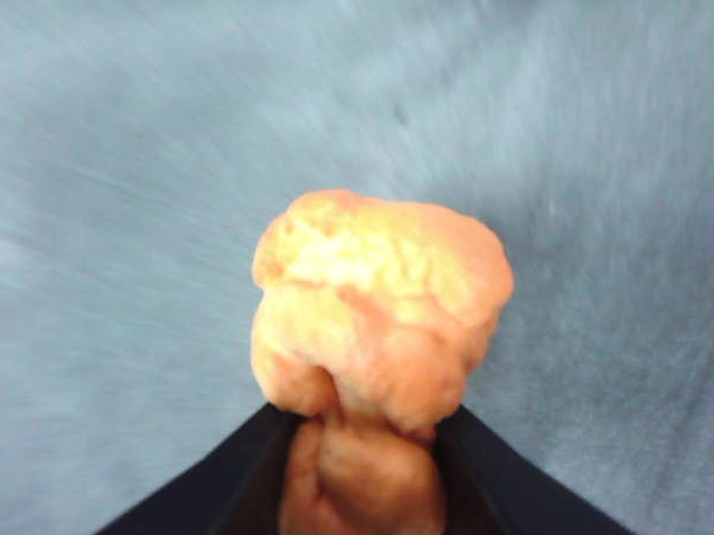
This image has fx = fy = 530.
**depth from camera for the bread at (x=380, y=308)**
Approximately 9.1 cm

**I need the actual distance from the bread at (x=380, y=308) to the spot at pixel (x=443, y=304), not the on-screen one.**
Approximately 1.1 cm

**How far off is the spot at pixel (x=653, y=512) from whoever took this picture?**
Approximately 15.8 cm

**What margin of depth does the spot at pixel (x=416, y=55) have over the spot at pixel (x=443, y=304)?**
Approximately 11.5 cm

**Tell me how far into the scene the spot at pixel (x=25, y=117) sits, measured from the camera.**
Approximately 23.1 cm

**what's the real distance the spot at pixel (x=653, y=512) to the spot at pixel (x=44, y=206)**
Approximately 24.7 cm

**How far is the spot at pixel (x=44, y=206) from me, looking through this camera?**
Approximately 21.9 cm

